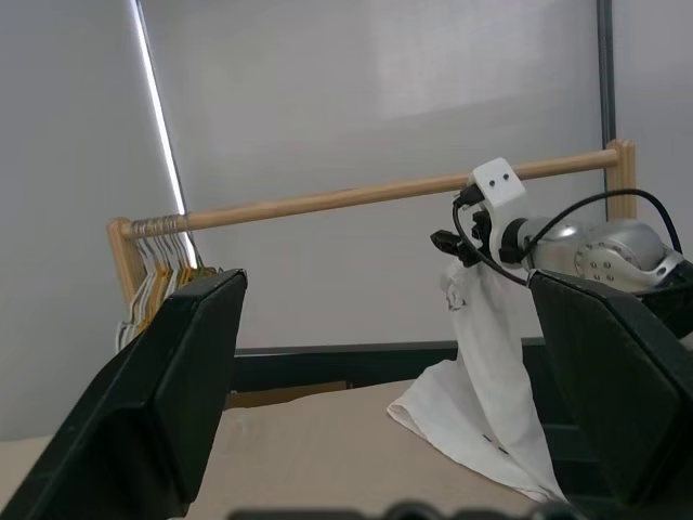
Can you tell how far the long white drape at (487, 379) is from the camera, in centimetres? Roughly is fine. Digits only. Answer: 51
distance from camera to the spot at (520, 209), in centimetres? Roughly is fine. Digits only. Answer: 41
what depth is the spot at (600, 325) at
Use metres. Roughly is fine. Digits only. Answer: 0.08
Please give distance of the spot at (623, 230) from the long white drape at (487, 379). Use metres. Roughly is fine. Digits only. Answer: 0.25
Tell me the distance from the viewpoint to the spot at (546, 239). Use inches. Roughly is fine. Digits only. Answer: 14
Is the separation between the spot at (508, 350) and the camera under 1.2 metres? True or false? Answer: True.
